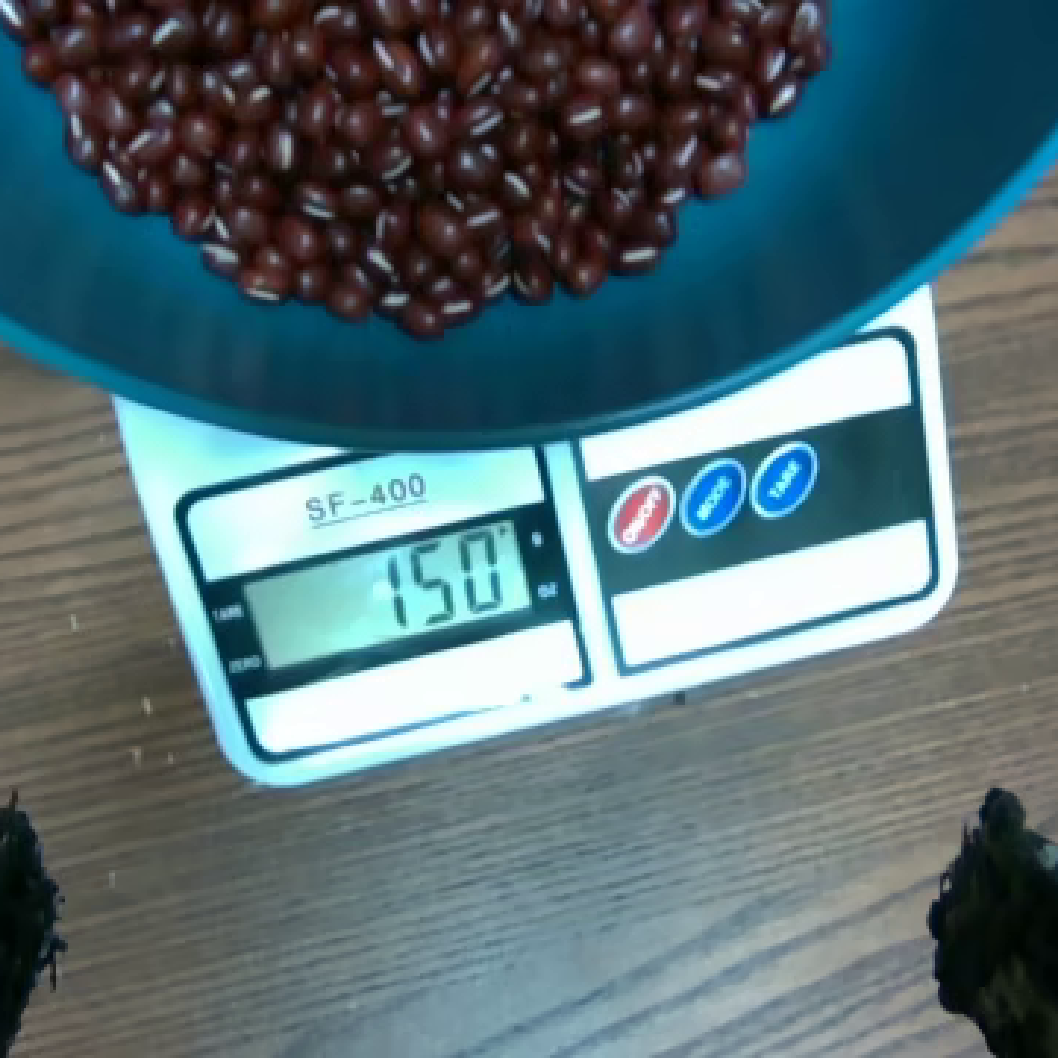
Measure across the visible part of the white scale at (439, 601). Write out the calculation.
Real size ≈ 15.2 cm
Edges: (175, 596), (949, 489)
Size in pixels = √((949 - 175)² + (596 - 489)²) = 781 px
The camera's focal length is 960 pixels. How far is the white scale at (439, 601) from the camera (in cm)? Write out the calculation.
Depth = focal length × real size / size in pixels = 960 × 15.2 / 781 = 18.7 cm
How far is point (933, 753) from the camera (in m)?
0.214
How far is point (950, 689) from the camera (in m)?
0.213
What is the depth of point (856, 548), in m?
0.191
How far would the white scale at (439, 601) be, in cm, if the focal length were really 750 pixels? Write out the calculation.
Depth = focal length × real size / size in pixels = 750 × 15.2 / 781 = 14.6 cm
